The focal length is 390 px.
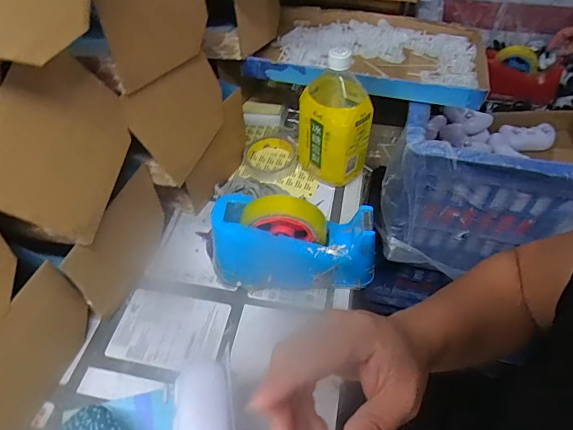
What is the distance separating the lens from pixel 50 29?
28.9 centimetres

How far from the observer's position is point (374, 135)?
687 millimetres

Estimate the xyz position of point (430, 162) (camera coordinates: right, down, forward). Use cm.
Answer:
(19.6, -7.1, 53.3)

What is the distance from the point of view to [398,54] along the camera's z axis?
66.3 centimetres

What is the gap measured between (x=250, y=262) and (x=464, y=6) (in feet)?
3.47

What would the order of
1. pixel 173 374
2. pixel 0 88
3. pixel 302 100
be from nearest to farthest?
pixel 0 88
pixel 173 374
pixel 302 100

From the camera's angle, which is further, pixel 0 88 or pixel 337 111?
pixel 337 111

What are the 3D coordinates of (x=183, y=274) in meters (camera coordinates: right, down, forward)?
(-0.138, 0.080, 0.529)

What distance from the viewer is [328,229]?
18.55 inches

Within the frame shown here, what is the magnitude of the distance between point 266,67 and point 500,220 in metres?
0.43

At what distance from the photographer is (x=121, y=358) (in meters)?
0.45

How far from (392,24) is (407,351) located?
627mm

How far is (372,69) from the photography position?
0.64 meters

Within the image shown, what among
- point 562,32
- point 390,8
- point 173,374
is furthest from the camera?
point 562,32

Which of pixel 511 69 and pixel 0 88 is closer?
pixel 0 88

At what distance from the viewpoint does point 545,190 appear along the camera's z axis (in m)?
0.54

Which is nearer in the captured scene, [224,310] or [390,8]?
[224,310]

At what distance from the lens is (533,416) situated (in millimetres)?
576

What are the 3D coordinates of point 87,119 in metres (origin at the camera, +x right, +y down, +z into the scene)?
(-0.194, -0.094, 0.383)

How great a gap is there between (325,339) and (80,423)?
23.9 centimetres

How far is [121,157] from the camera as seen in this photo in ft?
1.39

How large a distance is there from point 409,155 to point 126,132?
365 mm

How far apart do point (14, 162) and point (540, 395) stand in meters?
0.72
